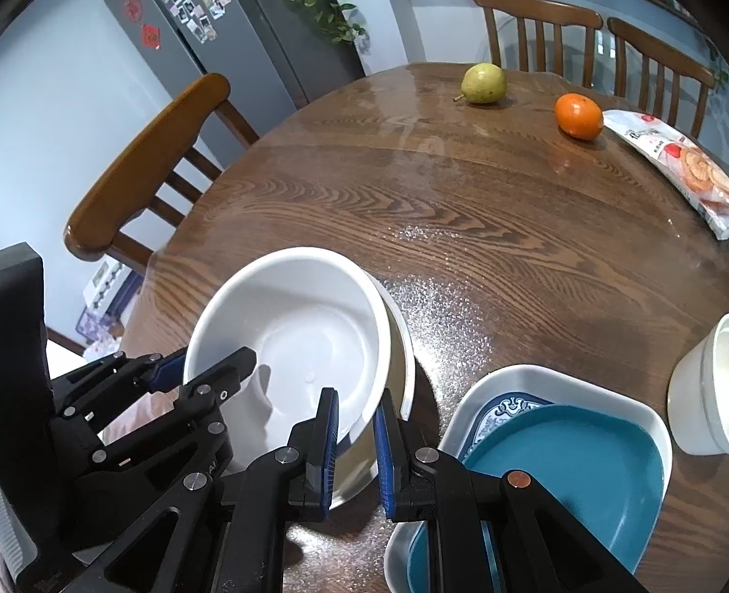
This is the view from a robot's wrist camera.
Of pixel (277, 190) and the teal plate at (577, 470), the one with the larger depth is pixel (277, 190).
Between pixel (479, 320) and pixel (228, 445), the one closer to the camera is pixel (228, 445).
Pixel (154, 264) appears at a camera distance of 33.6 centimeters.
